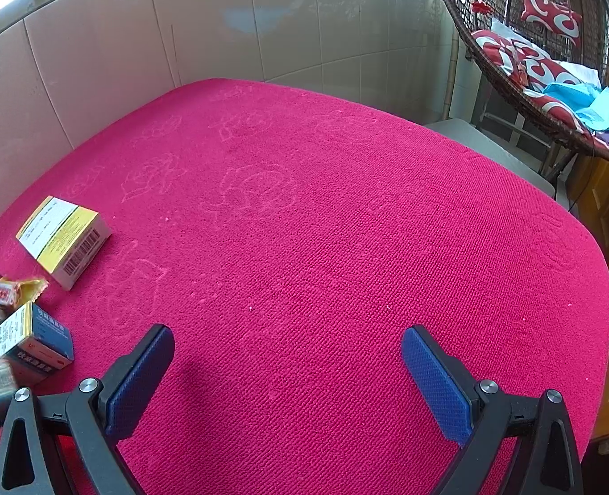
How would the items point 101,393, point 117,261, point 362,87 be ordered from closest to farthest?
point 101,393, point 117,261, point 362,87

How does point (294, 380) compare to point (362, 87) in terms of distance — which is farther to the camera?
point (362, 87)

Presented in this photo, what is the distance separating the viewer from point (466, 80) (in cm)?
128.1

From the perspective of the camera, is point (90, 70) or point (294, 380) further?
point (90, 70)

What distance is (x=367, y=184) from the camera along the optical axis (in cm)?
20.0

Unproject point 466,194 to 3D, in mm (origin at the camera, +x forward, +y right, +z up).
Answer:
(189, 129, 42)

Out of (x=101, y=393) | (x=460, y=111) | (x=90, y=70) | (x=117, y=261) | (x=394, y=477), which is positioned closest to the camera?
(x=101, y=393)

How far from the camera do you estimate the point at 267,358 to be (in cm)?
12.5

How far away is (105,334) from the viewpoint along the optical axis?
0.132 meters

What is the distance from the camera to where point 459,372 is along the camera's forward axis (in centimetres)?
7.8

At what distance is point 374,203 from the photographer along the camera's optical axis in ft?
0.614

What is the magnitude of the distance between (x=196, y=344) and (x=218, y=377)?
0.022 m

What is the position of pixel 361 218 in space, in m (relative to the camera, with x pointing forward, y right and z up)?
(0.179, 0.038, 0.019)

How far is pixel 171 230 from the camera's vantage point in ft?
0.598

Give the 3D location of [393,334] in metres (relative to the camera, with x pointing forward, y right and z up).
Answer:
(0.129, 0.045, -0.043)

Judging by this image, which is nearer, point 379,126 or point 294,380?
point 294,380

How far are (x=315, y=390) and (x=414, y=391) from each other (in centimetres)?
4.7

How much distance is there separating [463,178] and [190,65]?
47.4cm

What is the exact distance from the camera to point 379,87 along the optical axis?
1.006 m

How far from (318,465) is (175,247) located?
15.6 cm

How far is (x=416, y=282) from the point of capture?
146 mm

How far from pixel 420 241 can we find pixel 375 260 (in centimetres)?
3.5
